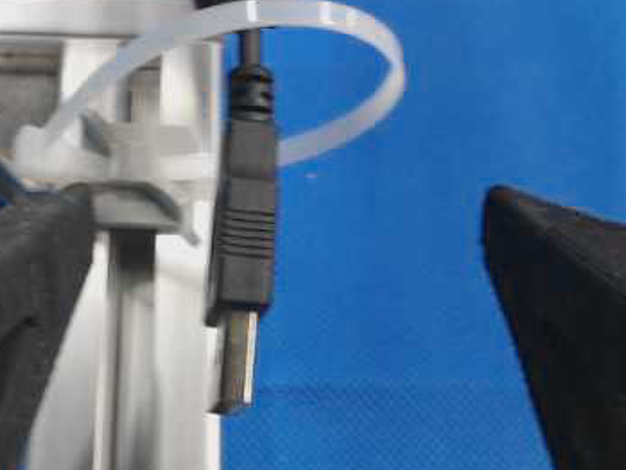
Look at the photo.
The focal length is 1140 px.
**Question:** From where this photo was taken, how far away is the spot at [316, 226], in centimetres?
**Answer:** 23.0

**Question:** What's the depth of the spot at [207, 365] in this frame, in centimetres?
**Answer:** 18.6

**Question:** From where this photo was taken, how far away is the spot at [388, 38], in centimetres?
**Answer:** 16.5

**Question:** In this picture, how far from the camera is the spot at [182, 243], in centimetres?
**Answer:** 19.3

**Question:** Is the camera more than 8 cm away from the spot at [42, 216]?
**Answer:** Yes.

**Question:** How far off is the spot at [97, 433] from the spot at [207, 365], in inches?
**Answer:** 0.8

